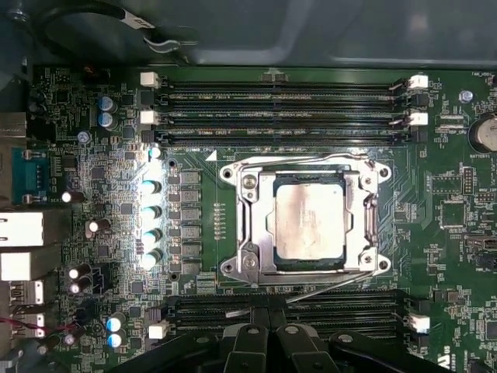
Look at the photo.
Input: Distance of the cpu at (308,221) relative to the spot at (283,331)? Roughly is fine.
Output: The distance is about 0.08m.
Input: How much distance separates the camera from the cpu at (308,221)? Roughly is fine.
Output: Close to 0.18m.
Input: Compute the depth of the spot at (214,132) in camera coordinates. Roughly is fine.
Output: It's roughly 0.18m from the lens.
